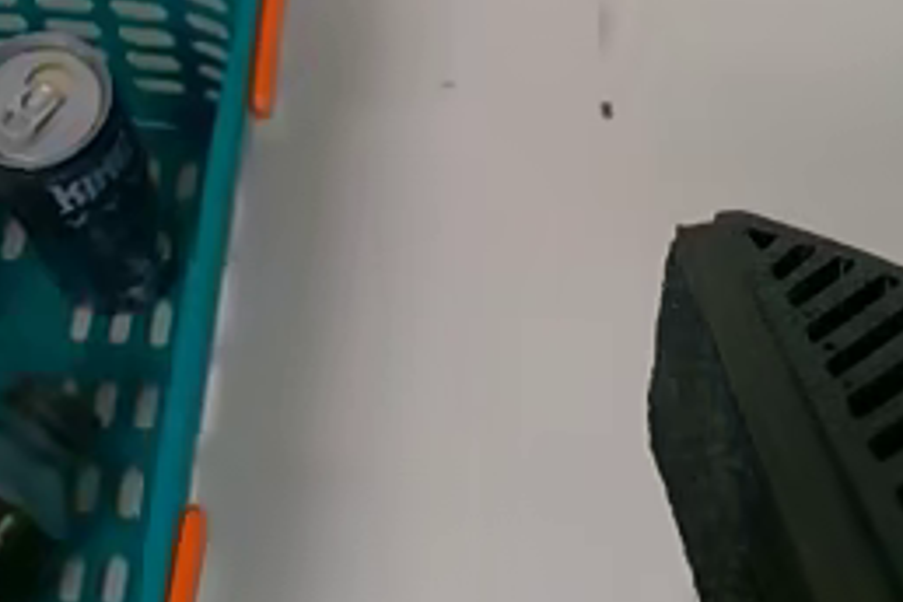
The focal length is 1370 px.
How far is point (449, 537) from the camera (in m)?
0.426
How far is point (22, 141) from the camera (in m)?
0.481
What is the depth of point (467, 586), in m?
0.419
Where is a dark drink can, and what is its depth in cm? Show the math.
Location: (54, 138)
Edges: (7, 205), (140, 142)
Size in pixels = sqrt((140 - 7)**2 + (205 - 142)**2) = 147 px
Physical size ~ 5.3 cm
Distance from the camera = focal length * physical size / size in pixels = 1370 * 5.3 / 147 = 49.4 cm
